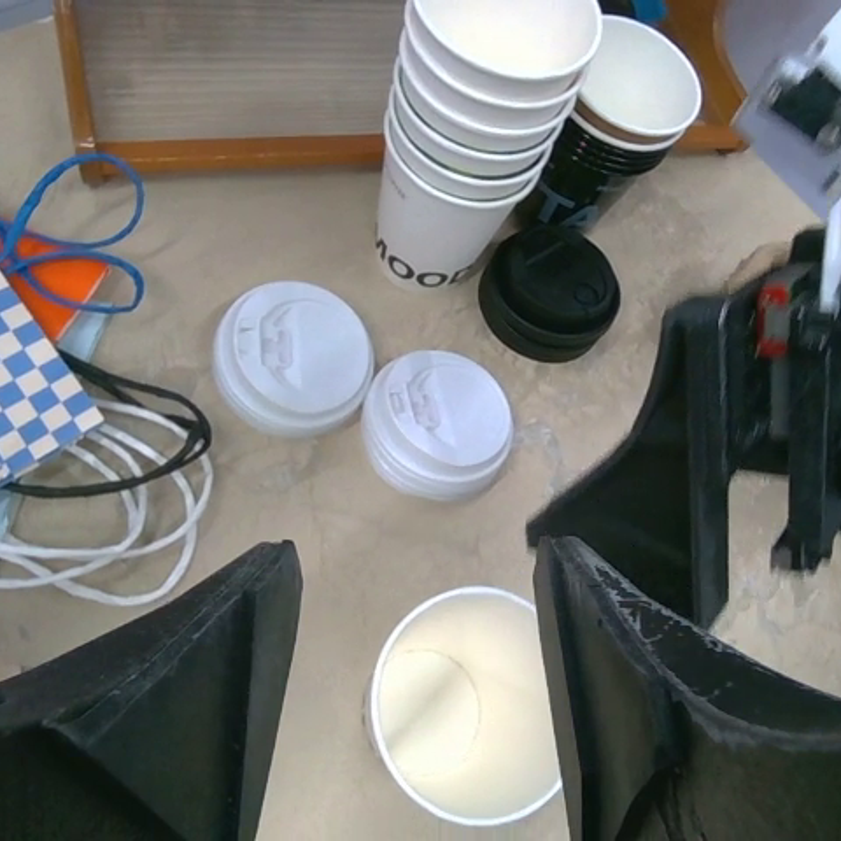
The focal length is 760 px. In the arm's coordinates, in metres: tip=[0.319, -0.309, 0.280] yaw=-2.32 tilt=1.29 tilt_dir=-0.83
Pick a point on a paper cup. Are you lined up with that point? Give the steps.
Paper cup: at (456, 696)
Where the gripper would land if lowered straight down: (309, 698)
Gap right in the image ≈ 0.076 m
Gap up in the image ≈ 0.002 m
Image right, in the arm's axes = (cos(yaw), sin(yaw)) = (cos(-2.32), sin(-2.32)) = (-0.681, -0.732)
Image up, in the arm's axes = (-sin(yaw), cos(yaw)) = (0.732, -0.681)
Move = gap right × image right + gap up × image up = 0.076 × (-0.681, -0.732) + 0.002 × (0.732, -0.681) = (-0.050, -0.057) m
New position = tip + move = (0.319, -0.309) + (-0.050, -0.057) = (0.269, -0.366) m
Distance to move = √((-0.050)² + (-0.057)²) = 0.076 m
Lined up (within 0.02 m)? 0.076 ≥ 0.02, so no
